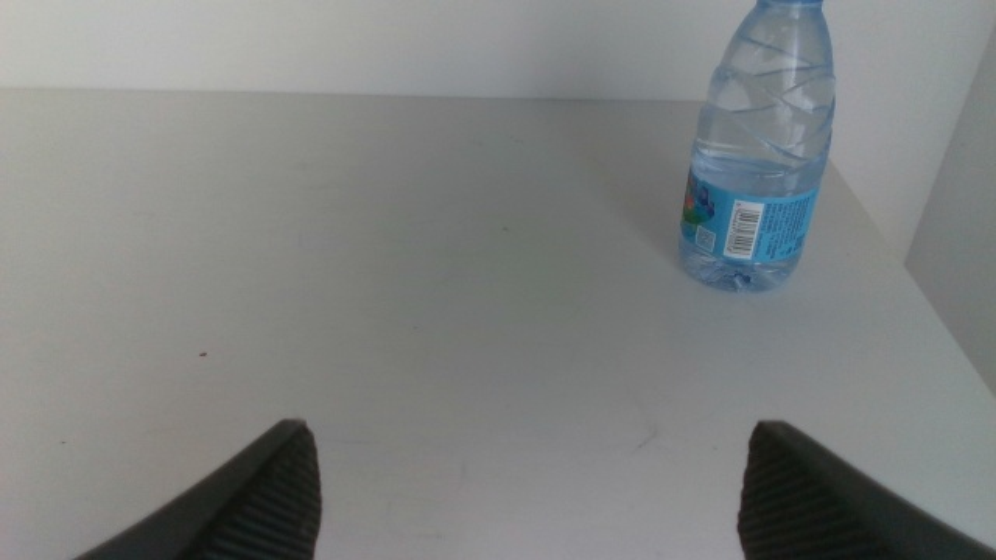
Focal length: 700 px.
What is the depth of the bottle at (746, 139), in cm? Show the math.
Actual size ≈ 6.2 cm
Edges: (697, 130), (827, 155)
Size in pixels = sqrt((827 - 697)^2 + (155 - 130)^2) = 132 px
Distance from the camera = focal length * actual size / size in pixels = 700 * 6.2 / 132 = 32.9 cm
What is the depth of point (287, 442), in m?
0.103
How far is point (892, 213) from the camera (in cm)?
66.1
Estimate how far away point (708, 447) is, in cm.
31.1
